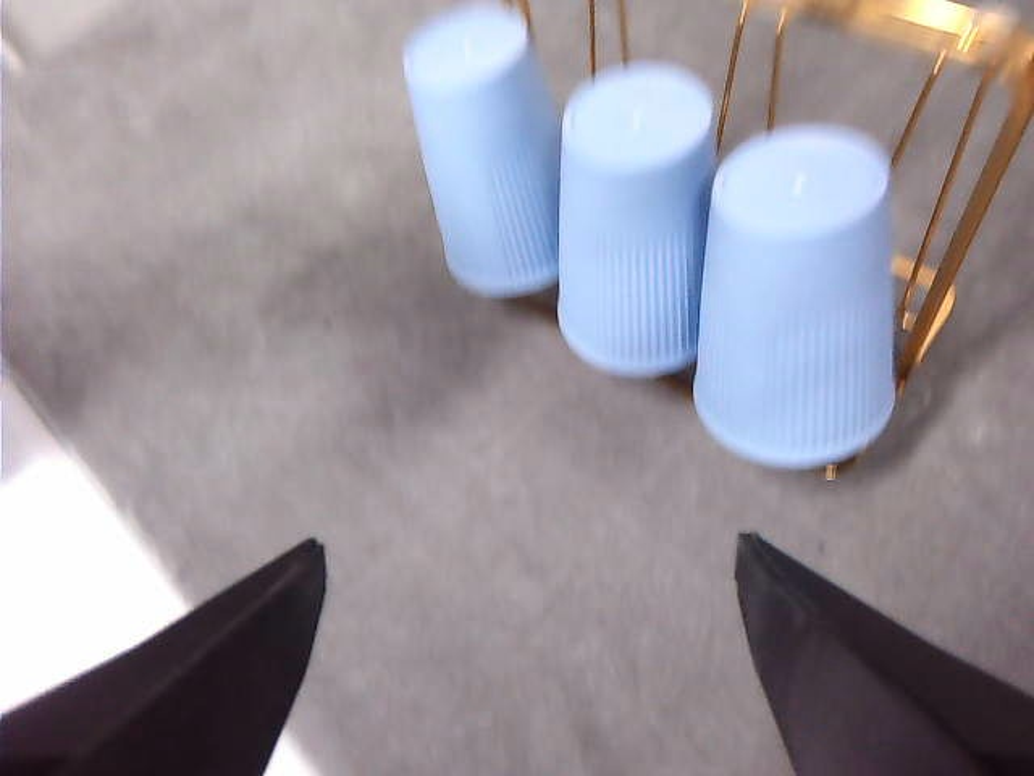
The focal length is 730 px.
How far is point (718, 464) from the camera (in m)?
0.35
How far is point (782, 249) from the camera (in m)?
0.24
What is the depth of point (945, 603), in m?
0.30
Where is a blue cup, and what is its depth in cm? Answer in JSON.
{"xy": [795, 367], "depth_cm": 26.3}
